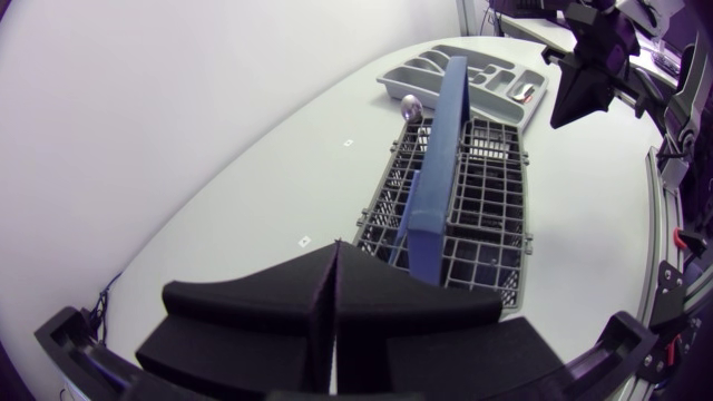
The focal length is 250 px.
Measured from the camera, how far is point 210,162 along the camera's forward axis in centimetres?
59.5

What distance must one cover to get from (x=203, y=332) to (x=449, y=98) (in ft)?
0.554

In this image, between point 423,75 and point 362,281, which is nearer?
point 362,281

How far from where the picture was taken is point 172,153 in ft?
1.687

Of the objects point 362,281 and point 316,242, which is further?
point 316,242

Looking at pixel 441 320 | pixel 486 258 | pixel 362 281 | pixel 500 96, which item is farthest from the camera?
pixel 500 96

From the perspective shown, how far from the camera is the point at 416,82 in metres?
0.584

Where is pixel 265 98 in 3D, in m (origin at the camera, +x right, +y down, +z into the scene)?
(-0.219, -0.227, 0.639)

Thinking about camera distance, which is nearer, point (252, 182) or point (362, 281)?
point (362, 281)

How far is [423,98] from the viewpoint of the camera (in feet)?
1.649

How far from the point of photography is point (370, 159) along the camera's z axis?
18.31 inches

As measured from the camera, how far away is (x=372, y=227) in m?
0.230

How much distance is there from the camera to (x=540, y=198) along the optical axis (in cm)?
29.4

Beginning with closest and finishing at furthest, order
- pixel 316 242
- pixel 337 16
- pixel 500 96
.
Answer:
pixel 316 242 → pixel 500 96 → pixel 337 16

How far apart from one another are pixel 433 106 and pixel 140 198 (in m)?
0.733

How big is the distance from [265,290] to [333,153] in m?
0.471

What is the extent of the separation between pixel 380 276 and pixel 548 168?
416 mm

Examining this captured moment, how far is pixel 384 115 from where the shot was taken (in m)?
0.552

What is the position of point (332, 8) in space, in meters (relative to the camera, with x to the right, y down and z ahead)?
(-0.042, -0.536, 0.647)

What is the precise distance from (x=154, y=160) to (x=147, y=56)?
253 mm

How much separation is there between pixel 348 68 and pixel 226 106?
418 millimetres

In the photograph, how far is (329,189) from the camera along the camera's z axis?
1.456 feet

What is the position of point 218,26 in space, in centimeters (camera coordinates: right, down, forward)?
(-30.7, -37.6, 47.0)
